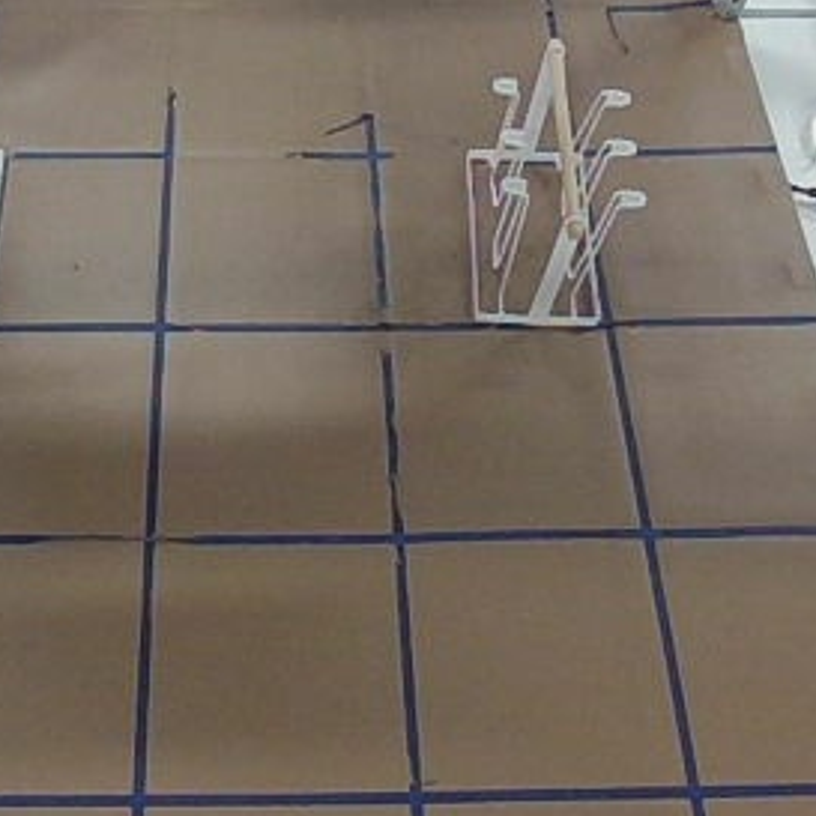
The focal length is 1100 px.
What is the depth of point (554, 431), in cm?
111.7
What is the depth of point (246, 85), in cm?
135.6
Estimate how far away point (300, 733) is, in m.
0.974
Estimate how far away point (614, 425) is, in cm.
111.8
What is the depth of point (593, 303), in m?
1.189
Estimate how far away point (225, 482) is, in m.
1.092
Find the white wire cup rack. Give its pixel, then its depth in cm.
(536, 228), 123.4 cm
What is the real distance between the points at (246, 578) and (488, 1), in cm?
83.5
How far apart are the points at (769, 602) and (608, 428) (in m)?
0.219
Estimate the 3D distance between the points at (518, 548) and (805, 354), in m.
0.388
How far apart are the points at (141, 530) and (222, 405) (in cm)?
15.8
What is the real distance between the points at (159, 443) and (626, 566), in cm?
46.7
